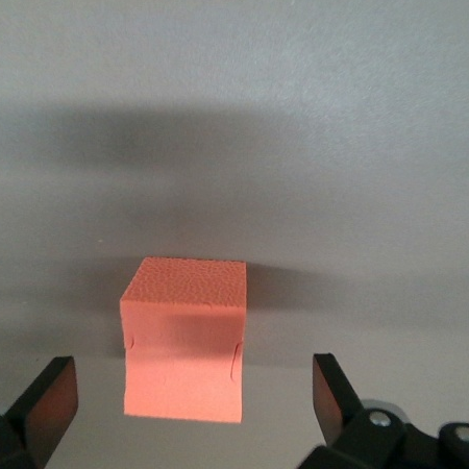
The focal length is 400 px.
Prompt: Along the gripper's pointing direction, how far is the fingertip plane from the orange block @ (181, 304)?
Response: 0.033 m

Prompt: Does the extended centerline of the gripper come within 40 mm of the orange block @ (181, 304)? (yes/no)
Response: Yes

